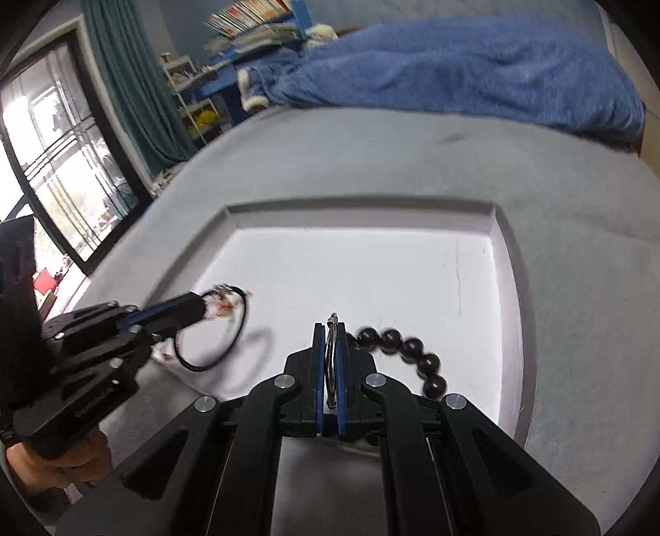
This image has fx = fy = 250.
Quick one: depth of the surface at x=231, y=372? Somewhere near 6.7 inches.
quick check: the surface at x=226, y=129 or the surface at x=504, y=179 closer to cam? The surface at x=504, y=179 is closer.
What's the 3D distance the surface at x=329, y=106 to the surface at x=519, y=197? Roughly 27.5 inches.
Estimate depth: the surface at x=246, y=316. It's 8.0 inches away.
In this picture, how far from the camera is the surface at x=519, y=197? It's about 8.8 inches away.
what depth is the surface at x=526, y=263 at It's about 6.6 inches away.
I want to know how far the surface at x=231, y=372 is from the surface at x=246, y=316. About 2.0 inches, straight-line.
